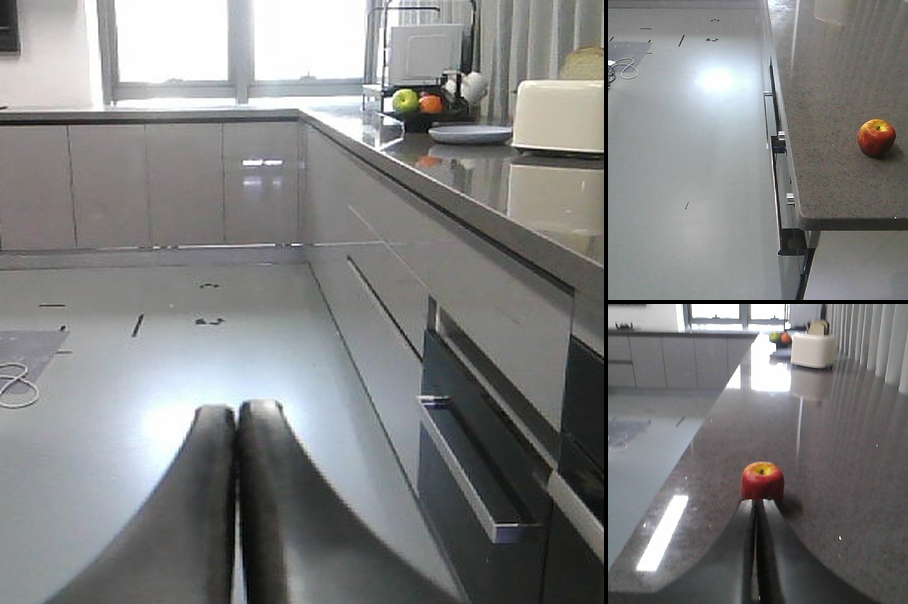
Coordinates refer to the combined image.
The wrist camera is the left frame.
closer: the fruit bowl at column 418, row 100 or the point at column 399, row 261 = point at column 399, row 261
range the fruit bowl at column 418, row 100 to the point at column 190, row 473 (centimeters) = 226.4
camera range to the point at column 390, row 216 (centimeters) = 181.5
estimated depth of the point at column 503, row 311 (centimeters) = 109.0
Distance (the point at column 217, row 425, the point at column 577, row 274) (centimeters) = 79.2
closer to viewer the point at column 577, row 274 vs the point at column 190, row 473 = point at column 190, row 473
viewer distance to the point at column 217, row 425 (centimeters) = 10.8
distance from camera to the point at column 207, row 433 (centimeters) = 10.5
